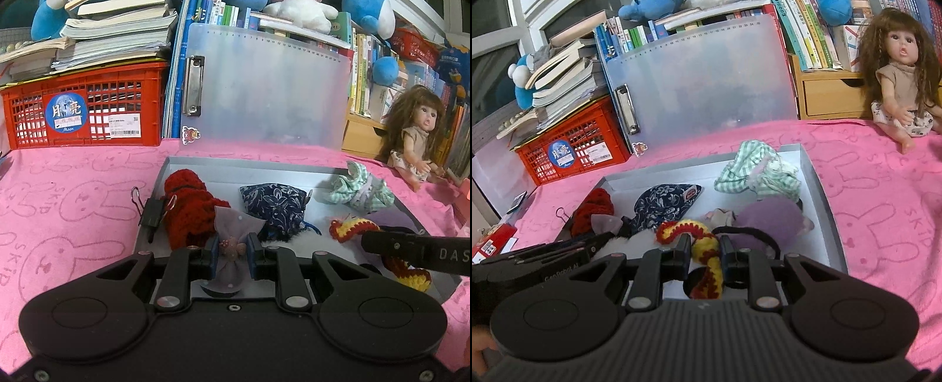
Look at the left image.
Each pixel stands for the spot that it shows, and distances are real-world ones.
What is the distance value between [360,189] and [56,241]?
34.0 cm

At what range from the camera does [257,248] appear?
0.354 feet

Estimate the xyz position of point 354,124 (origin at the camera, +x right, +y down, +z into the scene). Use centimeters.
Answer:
(27.1, -13.5, 42.7)

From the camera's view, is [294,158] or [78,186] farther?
[294,158]

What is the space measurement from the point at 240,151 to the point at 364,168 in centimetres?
20.3

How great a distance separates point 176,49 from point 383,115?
484 mm

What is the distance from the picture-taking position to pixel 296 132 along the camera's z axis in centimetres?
40.6

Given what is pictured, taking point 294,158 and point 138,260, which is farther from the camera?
point 294,158

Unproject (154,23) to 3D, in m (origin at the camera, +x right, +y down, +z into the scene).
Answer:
(-0.122, -0.246, 0.250)

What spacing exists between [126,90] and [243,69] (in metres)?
0.20

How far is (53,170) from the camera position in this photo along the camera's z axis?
0.821ft

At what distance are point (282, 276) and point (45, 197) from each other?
0.929ft

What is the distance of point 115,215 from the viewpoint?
20.1 cm

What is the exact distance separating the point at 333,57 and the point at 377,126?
0.21 m

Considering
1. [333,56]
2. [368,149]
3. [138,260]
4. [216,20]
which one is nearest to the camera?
[138,260]

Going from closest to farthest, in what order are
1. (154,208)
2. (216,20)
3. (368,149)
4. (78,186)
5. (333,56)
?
(154,208), (78,186), (216,20), (333,56), (368,149)

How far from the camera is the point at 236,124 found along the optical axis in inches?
14.64

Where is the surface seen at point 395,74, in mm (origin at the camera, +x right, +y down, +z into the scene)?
(392, -270, 373)

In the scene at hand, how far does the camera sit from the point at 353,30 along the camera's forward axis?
1.198 ft

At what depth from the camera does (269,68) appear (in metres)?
0.35

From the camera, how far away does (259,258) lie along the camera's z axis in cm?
10.0

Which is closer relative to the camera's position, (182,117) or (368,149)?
(182,117)

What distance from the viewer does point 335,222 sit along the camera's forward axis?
0.18 metres
